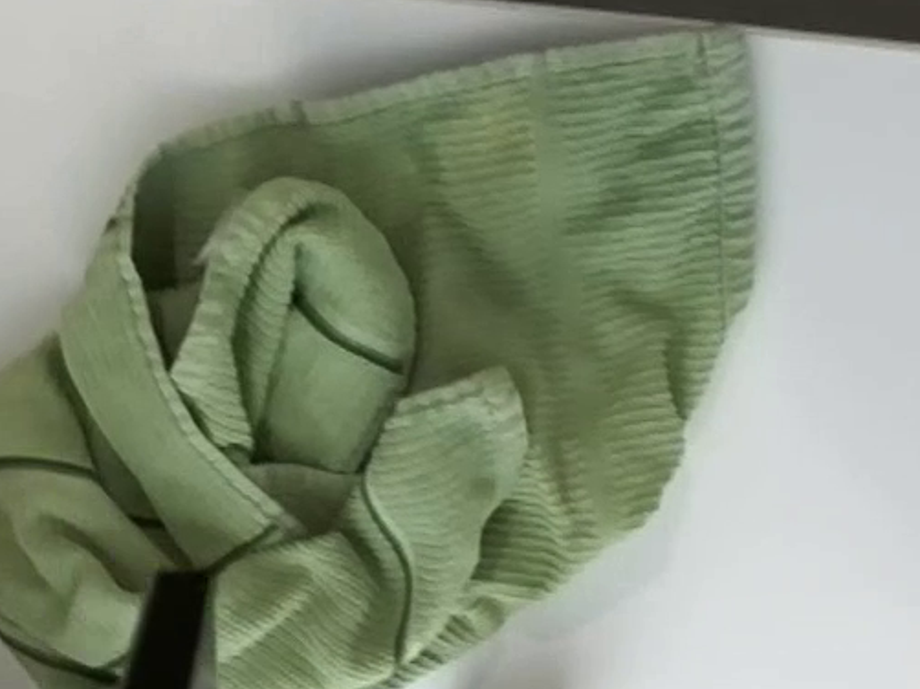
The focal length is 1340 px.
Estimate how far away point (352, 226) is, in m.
0.46
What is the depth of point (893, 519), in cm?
50.5
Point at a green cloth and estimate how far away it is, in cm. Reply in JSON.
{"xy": [349, 402], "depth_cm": 48.1}
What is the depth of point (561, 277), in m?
0.48
